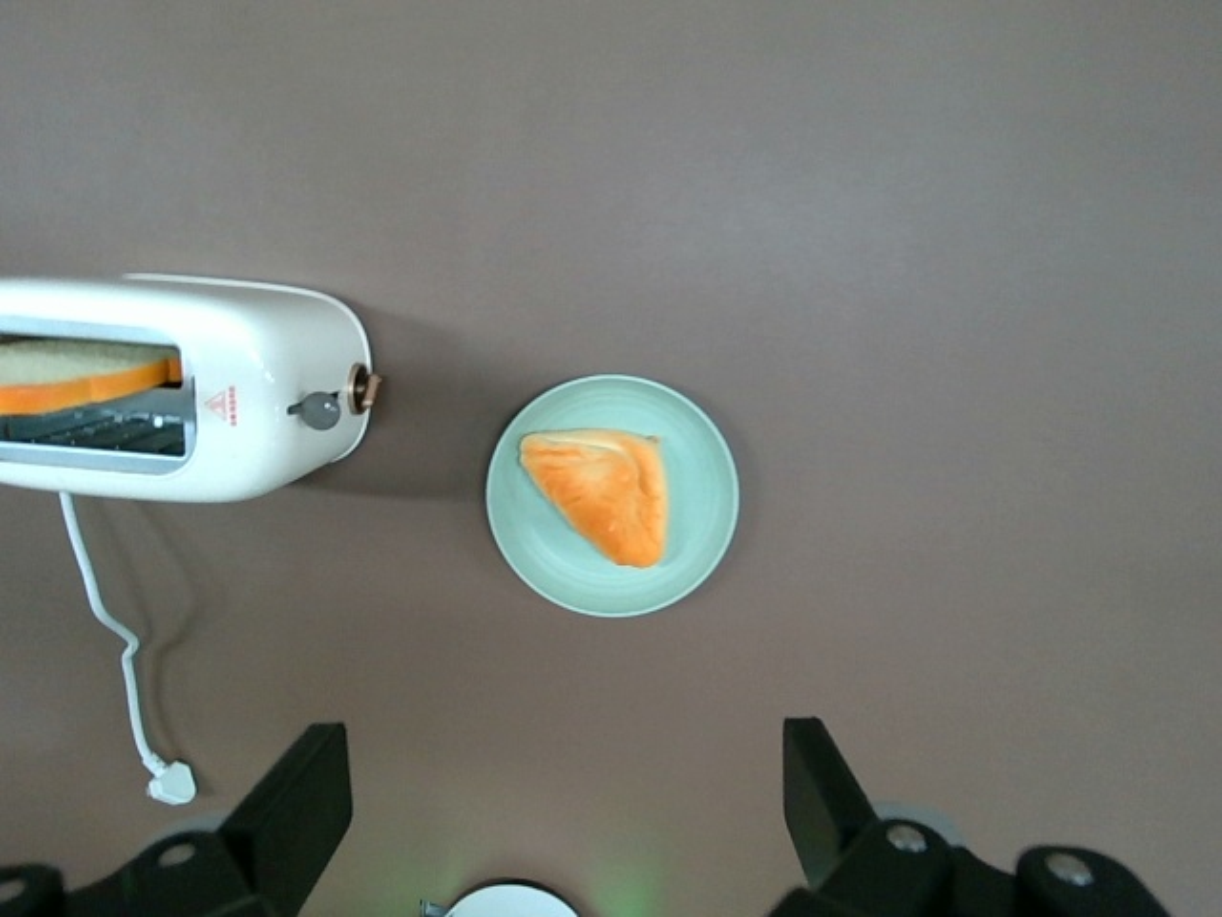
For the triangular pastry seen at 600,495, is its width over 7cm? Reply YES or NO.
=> YES.
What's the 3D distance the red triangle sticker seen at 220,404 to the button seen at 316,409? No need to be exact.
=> 5cm.
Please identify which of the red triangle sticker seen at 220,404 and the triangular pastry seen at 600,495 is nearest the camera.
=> The red triangle sticker.
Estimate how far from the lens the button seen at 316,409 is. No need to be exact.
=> 45cm.
